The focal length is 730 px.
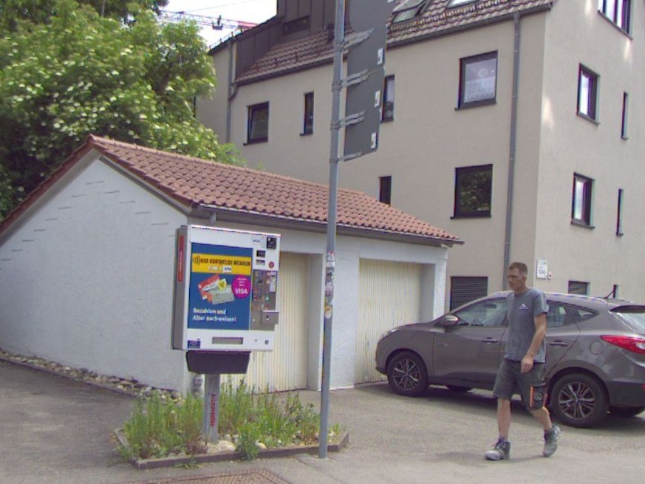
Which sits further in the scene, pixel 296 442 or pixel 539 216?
pixel 539 216

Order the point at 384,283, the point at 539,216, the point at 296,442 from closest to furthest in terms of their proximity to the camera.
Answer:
the point at 296,442, the point at 384,283, the point at 539,216

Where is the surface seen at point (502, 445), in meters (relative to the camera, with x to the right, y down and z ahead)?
(1.86, 2.04, 7.69)

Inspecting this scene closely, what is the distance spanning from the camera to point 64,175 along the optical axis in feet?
36.7

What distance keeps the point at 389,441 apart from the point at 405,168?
46.1 feet

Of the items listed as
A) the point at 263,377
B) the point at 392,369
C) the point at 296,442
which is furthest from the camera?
the point at 392,369

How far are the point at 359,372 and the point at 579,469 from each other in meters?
5.86

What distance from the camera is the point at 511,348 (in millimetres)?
7682

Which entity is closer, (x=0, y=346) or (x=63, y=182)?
(x=63, y=182)

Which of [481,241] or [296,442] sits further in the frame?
[481,241]

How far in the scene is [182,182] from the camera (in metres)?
9.80

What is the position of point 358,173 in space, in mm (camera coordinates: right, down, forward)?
(994, -1904, 21849)

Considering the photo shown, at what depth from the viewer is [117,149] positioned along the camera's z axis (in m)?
10.3

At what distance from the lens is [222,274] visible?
6259 millimetres

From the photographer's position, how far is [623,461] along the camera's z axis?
7695mm

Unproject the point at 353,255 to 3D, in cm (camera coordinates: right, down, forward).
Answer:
(49, 22, 1220)

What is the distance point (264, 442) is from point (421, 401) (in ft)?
15.0

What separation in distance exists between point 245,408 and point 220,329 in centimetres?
184

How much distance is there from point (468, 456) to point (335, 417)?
2068 millimetres

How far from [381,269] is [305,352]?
2.55 metres

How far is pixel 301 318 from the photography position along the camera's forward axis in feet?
37.5

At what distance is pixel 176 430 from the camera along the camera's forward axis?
631cm

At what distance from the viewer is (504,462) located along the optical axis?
7144 millimetres
